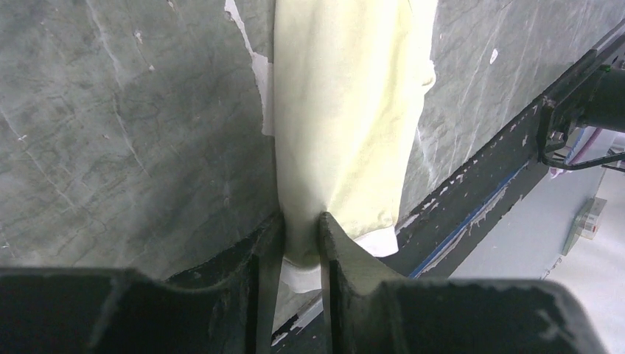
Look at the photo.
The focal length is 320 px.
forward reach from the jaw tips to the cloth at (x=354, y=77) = 3 centimeters
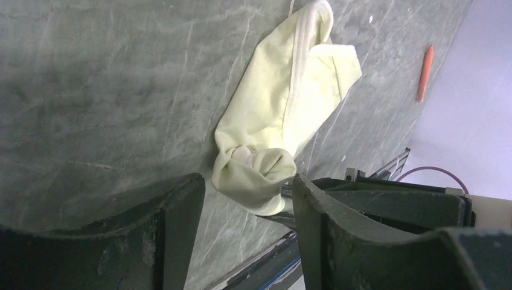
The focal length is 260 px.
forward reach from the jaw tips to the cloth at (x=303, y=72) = 5 centimeters
